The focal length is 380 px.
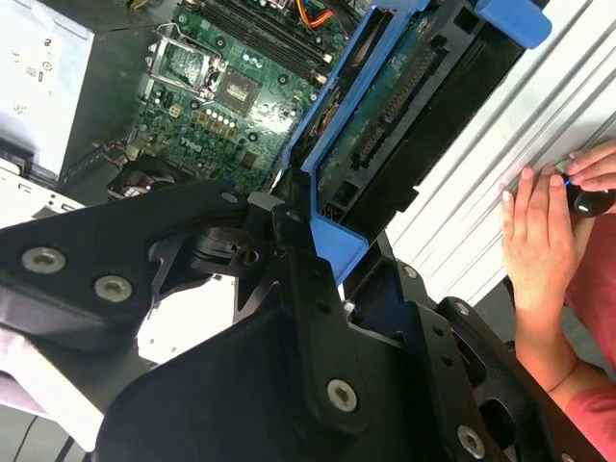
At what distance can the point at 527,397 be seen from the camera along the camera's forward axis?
0.307 feet

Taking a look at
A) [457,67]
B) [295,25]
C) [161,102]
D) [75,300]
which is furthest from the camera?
[161,102]

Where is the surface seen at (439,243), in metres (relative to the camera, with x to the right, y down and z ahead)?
(0.189, 0.022, 0.544)

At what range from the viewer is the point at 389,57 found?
0.436ft

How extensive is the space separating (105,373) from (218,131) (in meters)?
0.419

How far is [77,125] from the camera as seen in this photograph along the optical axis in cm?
32.2

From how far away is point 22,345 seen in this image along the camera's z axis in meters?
0.064

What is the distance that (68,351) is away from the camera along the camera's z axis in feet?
0.216

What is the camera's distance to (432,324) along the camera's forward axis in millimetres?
98

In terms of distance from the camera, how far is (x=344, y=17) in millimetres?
329

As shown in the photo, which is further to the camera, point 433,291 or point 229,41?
point 433,291

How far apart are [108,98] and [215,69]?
11.7cm

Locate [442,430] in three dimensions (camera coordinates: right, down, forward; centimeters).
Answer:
(2.5, 3.7, 7.0)

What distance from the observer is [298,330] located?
74 millimetres

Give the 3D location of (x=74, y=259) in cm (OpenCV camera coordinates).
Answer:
(-4.3, 0.6, 7.0)

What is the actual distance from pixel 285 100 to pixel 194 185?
0.349m

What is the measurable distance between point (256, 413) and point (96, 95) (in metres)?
0.350

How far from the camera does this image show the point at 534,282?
0.508m

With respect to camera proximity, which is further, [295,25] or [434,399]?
[295,25]

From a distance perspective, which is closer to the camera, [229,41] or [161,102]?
[229,41]

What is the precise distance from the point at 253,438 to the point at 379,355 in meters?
0.038

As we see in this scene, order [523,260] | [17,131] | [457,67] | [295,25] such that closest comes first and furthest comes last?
1. [457,67]
2. [17,131]
3. [295,25]
4. [523,260]

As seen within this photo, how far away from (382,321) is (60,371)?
8.4cm
